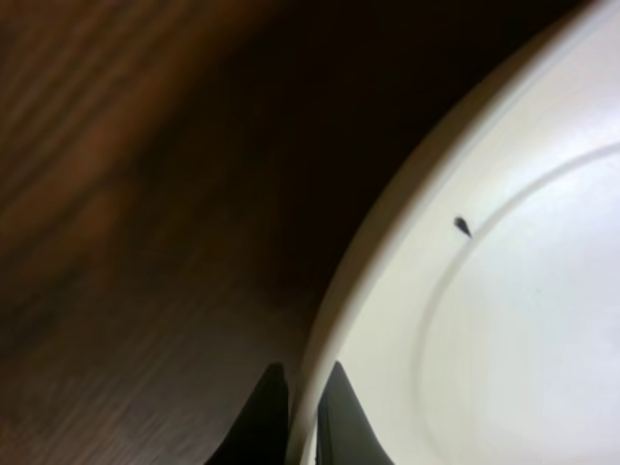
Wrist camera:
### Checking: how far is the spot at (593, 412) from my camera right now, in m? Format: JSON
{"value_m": 0.128}

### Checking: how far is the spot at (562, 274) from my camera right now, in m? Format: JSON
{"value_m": 0.111}

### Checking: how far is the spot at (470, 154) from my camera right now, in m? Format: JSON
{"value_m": 0.096}

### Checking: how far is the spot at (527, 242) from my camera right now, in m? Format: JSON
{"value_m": 0.106}

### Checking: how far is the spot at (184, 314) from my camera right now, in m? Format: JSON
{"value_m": 0.101}

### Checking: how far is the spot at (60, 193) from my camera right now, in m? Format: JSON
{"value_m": 0.088}

